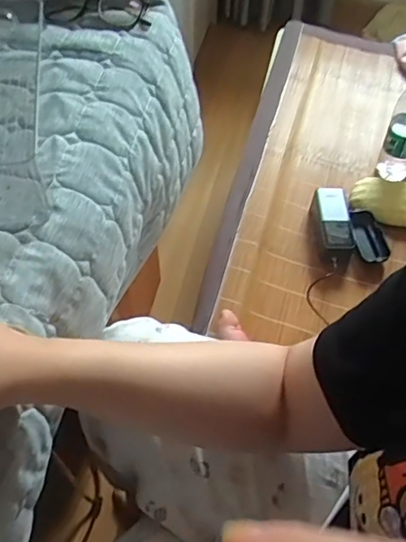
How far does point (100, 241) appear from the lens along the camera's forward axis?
0.516 metres

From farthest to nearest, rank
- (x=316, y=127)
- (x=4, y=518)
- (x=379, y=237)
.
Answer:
(x=316, y=127) → (x=379, y=237) → (x=4, y=518)

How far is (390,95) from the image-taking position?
1085 millimetres

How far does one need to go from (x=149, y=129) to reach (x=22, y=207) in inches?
7.67

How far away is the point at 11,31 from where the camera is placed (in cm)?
62.3

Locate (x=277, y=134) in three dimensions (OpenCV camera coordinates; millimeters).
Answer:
(142, -261, 1004)

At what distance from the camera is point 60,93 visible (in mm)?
584

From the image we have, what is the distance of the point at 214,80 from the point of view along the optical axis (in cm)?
174.7

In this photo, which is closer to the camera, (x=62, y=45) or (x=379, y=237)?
(x=62, y=45)

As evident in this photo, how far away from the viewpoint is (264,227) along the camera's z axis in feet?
2.985

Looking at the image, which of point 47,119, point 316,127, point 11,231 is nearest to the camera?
point 11,231

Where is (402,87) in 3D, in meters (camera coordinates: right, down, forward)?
(0.424, -0.390, 1.104)

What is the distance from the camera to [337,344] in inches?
15.49

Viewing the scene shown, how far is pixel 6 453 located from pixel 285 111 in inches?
32.47

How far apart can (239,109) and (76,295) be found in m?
1.405

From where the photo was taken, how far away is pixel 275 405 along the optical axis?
461 millimetres

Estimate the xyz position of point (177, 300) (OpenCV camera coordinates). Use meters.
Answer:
(-0.052, 0.059, 1.092)

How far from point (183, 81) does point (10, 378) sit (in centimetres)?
48.7

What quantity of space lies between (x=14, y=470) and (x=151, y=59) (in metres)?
0.471

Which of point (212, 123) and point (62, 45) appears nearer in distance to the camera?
point (62, 45)

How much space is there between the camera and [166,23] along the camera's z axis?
2.217 feet

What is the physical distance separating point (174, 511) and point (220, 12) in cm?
202.0

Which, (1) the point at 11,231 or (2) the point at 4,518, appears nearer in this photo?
(2) the point at 4,518
